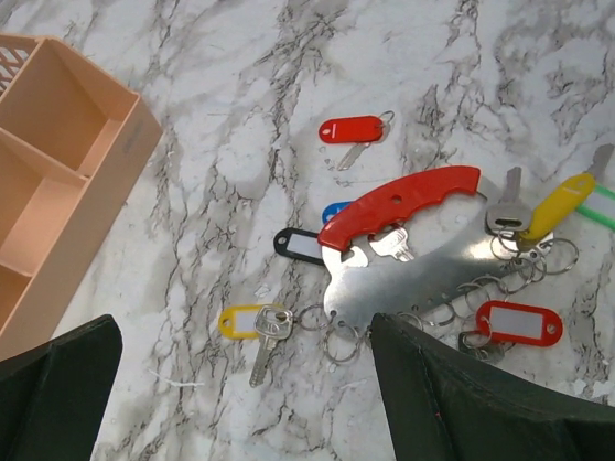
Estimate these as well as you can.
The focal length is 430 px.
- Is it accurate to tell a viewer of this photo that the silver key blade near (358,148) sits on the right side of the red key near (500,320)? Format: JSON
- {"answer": "no"}
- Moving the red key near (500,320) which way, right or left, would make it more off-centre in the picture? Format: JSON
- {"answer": "right"}
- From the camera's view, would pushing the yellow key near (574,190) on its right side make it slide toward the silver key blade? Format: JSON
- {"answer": "yes"}
